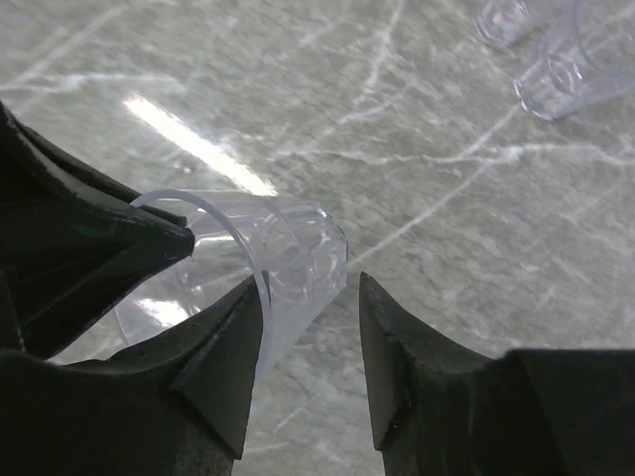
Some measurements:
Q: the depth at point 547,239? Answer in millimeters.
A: 343
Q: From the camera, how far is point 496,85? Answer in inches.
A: 13.8
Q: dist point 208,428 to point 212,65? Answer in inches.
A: 12.6
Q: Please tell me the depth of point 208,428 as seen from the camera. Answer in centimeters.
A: 8.1
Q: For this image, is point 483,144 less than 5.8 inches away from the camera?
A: No
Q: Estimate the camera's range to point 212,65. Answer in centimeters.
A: 33.2
